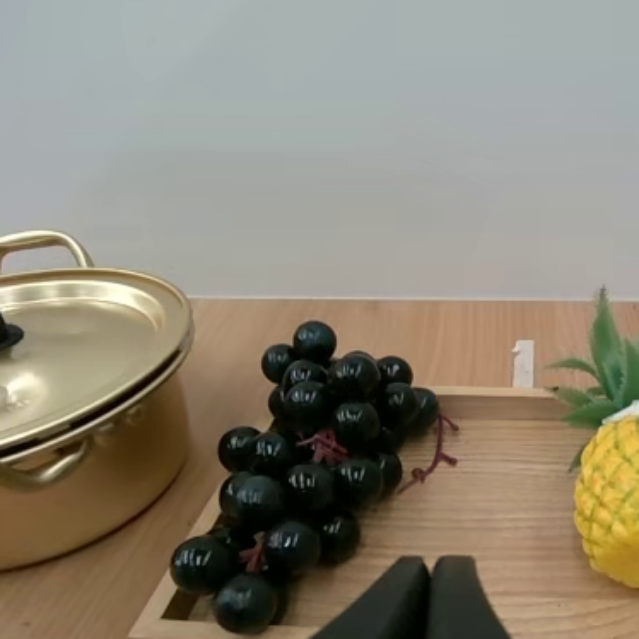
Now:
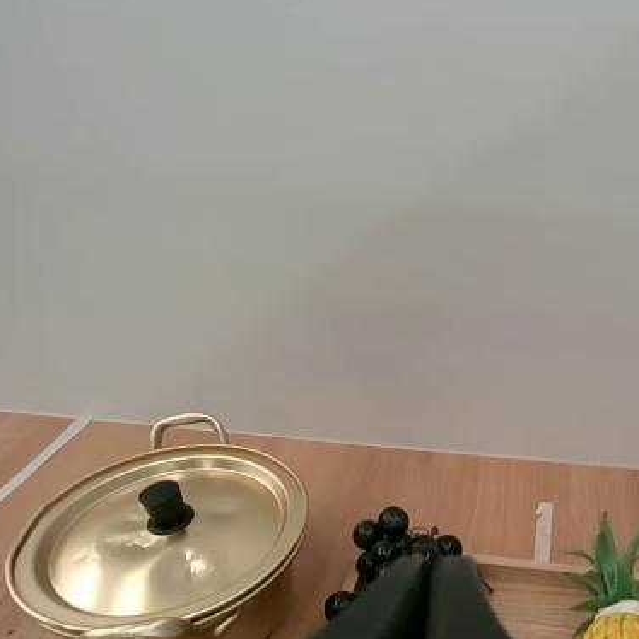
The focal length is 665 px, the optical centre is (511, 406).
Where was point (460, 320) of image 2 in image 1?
[396, 104]
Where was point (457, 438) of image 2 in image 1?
[409, 278]
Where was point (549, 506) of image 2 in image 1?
[529, 343]
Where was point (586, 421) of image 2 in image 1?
[569, 239]
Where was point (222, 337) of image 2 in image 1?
[93, 159]
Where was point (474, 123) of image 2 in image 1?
out of view
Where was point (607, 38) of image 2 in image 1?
out of view
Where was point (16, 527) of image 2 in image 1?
out of view
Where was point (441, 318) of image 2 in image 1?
[372, 104]
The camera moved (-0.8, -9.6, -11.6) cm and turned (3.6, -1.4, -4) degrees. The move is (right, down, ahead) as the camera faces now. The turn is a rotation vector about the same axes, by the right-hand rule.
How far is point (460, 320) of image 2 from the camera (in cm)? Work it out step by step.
In image 1: (396, 104)
Lens distortion: small
Without the rotation = (396, 104) rotated by (-3.6, 1.4, 4) degrees = (435, 148)
Shift in y = 148 − 320 = -172 px
Pixels from centre = 148 − 406 = -258 px
Depth = (focal length × move down − pixels from centre × move ahead) / shift = (665 × (-9.6) − (-258) × (-11.6)) / (-172) = (-6384 − 2992.8) / (-172) = -9376.8 / (-172) = 54.5 cm
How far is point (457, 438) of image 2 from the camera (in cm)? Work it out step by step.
In image 1: (409, 278)
Lens distortion: small
Without the rotation = (409, 278) rotated by (-3.6, 1.4, 4) degrees = (434, 315)
Shift in y = 315 − 438 = -123 px
Pixels from centre = 315 − 406 = -91 px
Depth = (focal length × move down − pixels from centre × move ahead) / shift = (665 × (-9.6) − (-91) × (-11.6)) / (-123) = (-6384 − 1055.6) / (-123) = -7439.6 / (-123) = 60.5 cm
